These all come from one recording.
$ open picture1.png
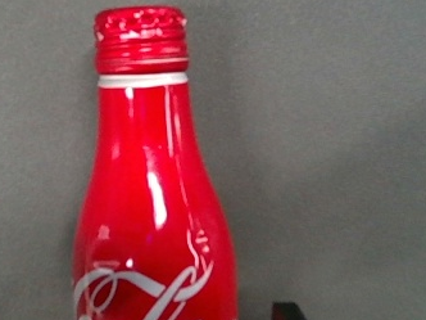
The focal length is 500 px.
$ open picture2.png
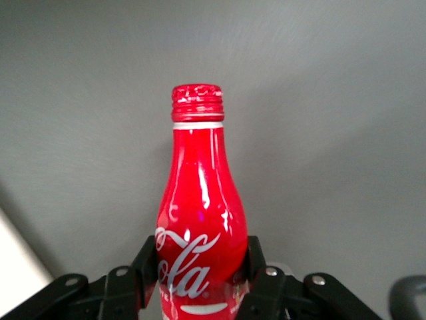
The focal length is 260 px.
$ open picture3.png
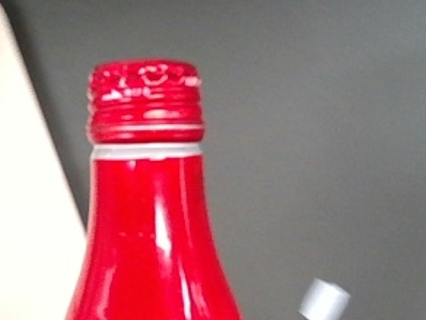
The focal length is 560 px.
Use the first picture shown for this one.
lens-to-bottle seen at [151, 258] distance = 130 mm.
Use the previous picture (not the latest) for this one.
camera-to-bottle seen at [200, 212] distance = 125 mm.
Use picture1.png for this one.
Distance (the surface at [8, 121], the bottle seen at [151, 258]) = 77 mm.
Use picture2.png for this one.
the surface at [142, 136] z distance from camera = 230 mm.
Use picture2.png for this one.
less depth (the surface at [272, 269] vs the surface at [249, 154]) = The surface at [272, 269].
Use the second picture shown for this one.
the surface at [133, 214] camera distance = 238 mm.
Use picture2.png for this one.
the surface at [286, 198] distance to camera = 245 mm.
